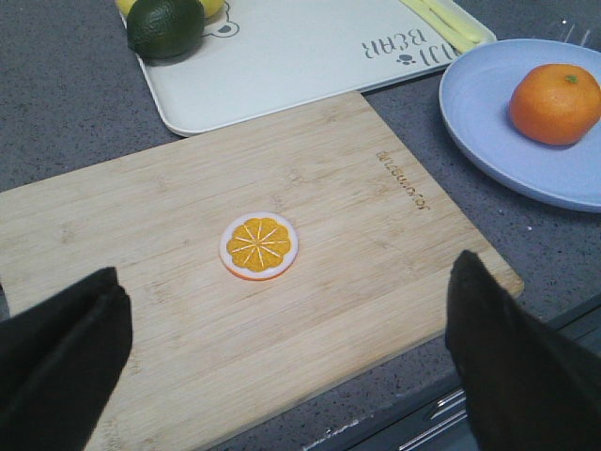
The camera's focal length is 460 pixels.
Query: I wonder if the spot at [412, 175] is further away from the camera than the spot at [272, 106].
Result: No.
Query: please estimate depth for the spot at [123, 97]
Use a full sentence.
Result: From the lens, the spot at [123, 97] is about 46.2 centimeters away.
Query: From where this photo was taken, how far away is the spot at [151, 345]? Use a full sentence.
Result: The depth at the spot at [151, 345] is 28.9 centimeters.
